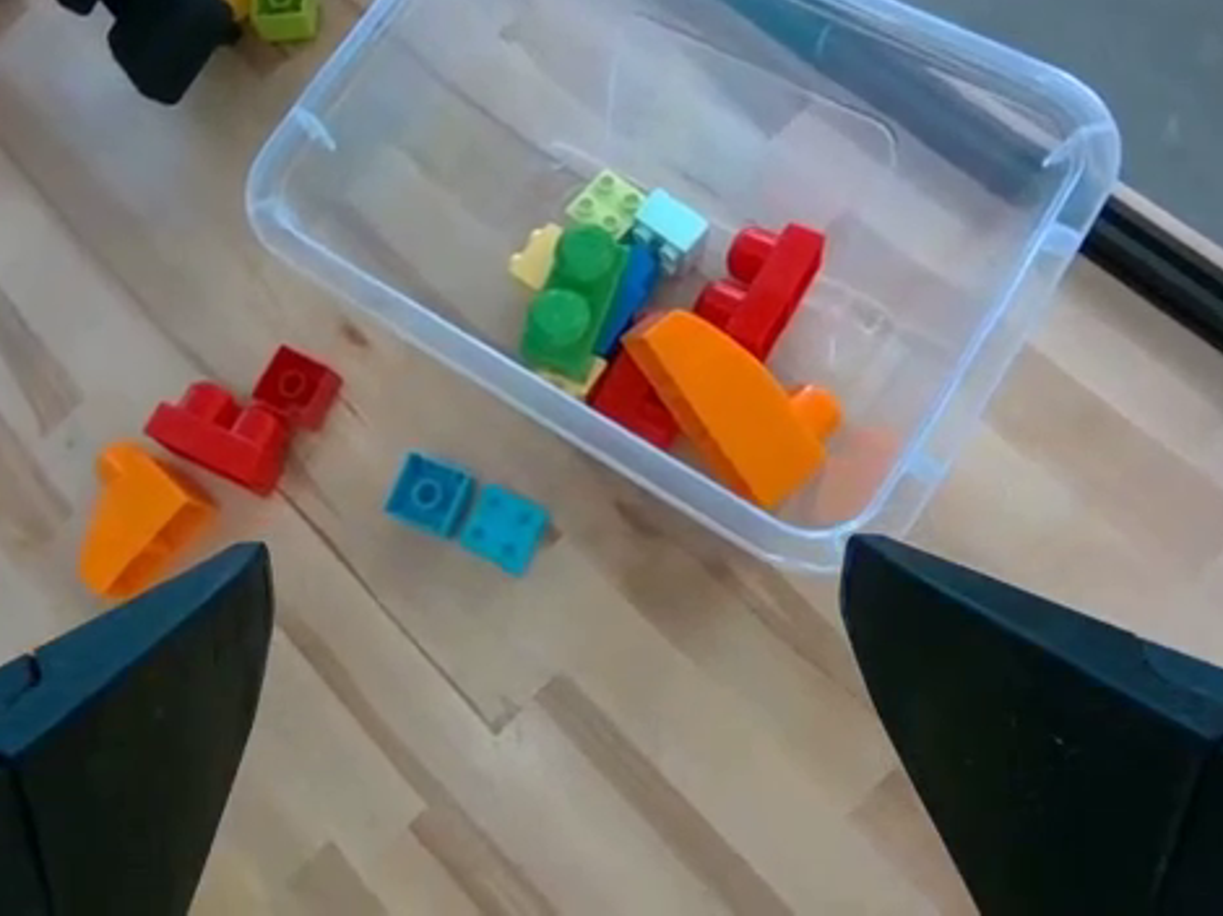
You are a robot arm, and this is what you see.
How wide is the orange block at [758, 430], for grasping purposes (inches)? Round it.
around 2 inches
